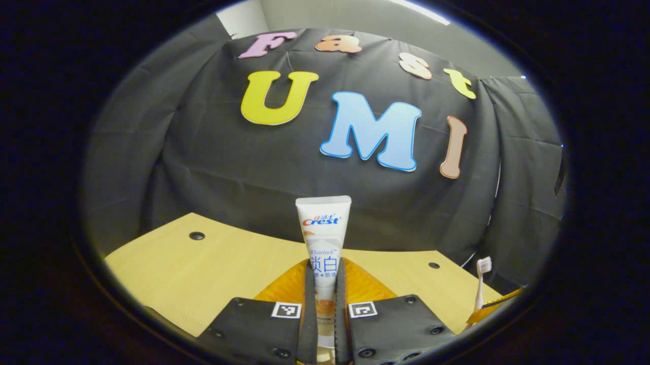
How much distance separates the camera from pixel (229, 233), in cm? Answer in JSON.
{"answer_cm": 50.1}
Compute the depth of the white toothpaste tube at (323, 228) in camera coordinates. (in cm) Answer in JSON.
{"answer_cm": 8.9}
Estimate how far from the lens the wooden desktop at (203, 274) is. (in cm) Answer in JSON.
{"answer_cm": 25.2}
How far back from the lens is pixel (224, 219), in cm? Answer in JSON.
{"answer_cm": 56.6}
